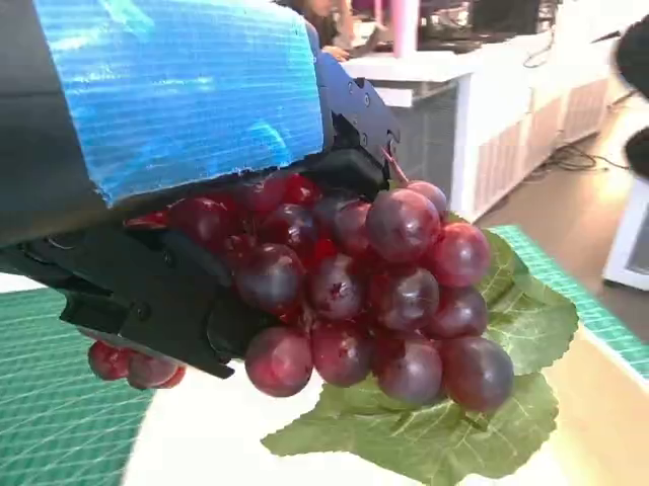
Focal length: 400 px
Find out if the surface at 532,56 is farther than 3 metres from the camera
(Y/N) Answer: N
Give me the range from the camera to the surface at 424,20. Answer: 1.52 metres
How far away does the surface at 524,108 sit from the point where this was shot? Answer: 1.58 metres
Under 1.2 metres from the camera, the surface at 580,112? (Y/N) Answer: N
